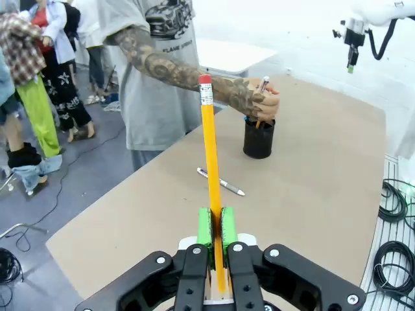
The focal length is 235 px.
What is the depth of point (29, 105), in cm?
161.6
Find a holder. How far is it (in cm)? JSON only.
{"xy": [258, 136], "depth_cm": 59.0}
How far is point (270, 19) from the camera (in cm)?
176.9
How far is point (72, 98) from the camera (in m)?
2.071
